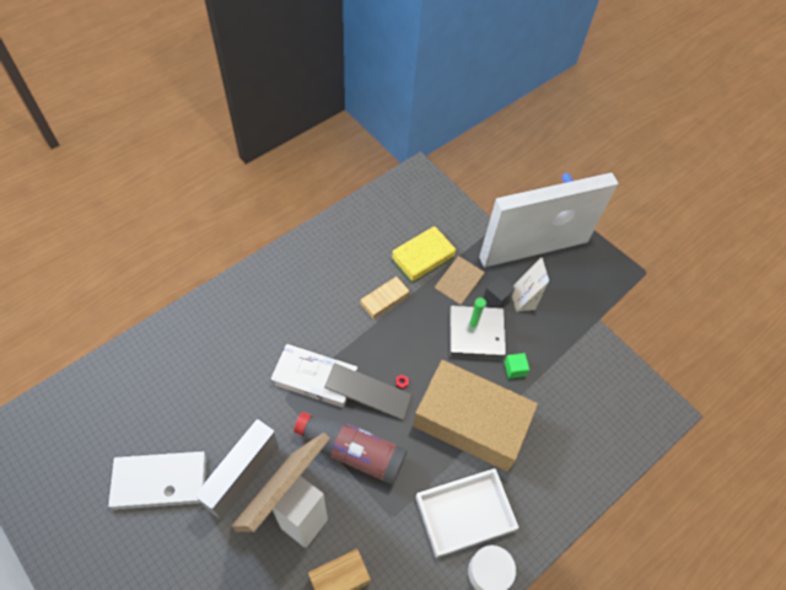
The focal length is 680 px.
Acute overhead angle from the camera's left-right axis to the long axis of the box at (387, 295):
38°
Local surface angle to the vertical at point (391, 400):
77°
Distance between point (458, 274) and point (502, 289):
8 cm
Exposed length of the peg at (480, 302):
6 cm
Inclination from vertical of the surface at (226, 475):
89°
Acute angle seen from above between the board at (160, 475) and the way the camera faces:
80°
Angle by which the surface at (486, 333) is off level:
0°
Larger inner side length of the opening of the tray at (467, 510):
11 cm
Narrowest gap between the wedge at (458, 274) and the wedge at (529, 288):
5 cm
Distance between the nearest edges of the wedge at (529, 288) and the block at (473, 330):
3 cm
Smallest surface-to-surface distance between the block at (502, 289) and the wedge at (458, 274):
2 cm
